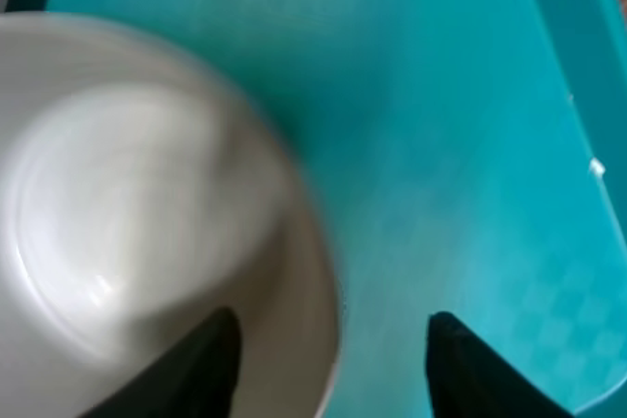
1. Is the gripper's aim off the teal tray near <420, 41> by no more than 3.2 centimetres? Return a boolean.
false
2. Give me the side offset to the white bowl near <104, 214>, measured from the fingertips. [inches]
left: 2.8 inches
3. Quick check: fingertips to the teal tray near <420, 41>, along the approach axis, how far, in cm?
7.4 centimetres
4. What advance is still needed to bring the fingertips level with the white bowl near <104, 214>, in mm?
46 millimetres
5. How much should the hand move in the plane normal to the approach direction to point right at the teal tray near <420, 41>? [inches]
right: 1.1 inches, up: 1.9 inches
